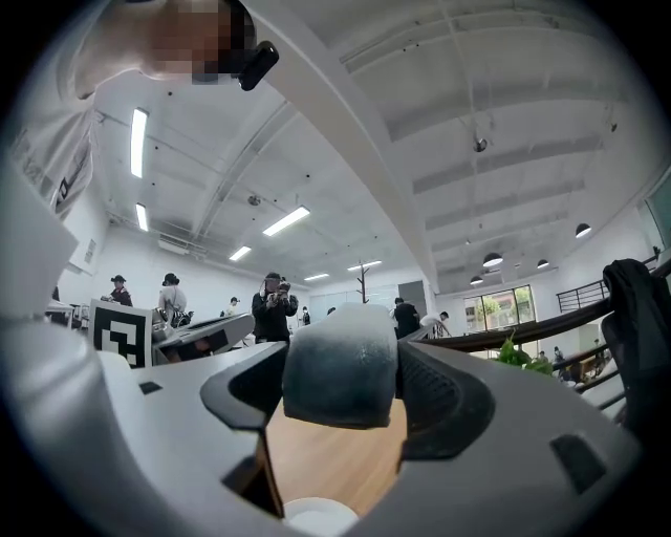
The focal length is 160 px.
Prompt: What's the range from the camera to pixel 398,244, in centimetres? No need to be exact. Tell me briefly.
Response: The range from the camera to pixel 398,244 is 560 cm.

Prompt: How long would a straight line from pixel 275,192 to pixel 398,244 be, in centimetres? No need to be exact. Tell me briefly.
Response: The actual distance between pixel 275,192 and pixel 398,244 is close to 443 cm.

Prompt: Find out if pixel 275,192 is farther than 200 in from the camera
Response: no

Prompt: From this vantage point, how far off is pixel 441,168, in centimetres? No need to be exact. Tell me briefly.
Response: From the viewpoint of this photo, pixel 441,168 is 255 cm away.

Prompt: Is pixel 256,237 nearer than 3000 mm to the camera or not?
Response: no

